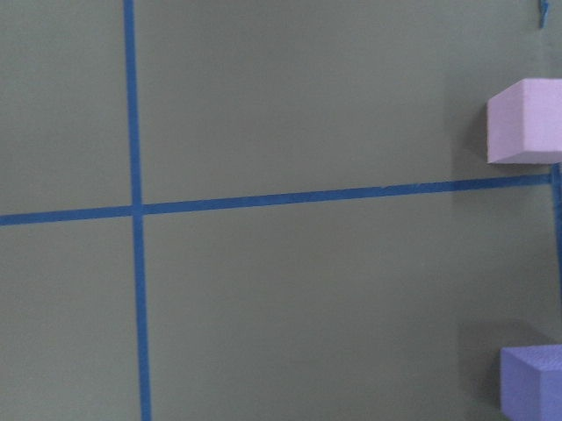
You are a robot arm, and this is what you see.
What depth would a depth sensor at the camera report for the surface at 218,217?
The surface at 218,217 sits about 387 millimetres away.
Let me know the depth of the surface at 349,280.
I'd estimate 386 millimetres.
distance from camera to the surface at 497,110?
375 millimetres from the camera.
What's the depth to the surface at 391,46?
It's roughly 393 millimetres from the lens.
